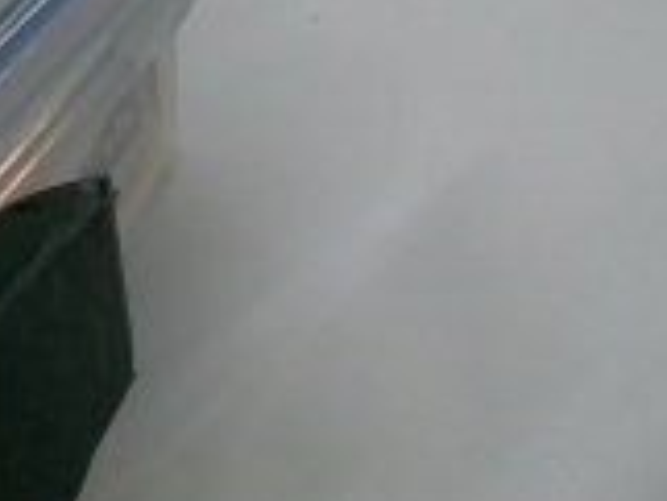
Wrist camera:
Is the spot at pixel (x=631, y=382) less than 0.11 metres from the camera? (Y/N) N
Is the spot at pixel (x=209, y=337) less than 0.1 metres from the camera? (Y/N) N
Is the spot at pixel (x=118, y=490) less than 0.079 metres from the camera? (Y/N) N
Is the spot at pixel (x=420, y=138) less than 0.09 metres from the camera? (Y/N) N
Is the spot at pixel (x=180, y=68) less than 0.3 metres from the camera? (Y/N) Y
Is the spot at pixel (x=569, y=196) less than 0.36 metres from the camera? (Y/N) Y
